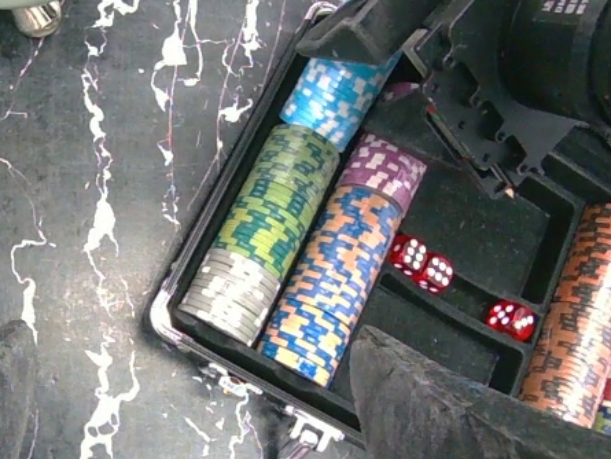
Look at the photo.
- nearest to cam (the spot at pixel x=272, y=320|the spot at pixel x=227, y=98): spot at pixel x=272, y=320
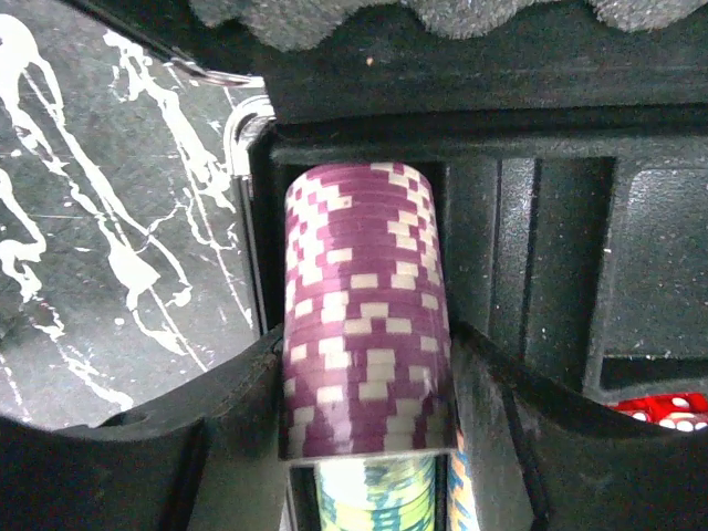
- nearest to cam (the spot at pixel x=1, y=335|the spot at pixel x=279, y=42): spot at pixel x=279, y=42
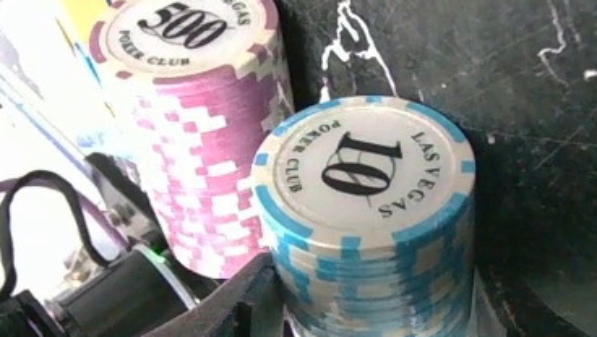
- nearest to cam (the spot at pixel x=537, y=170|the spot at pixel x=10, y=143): spot at pixel x=537, y=170
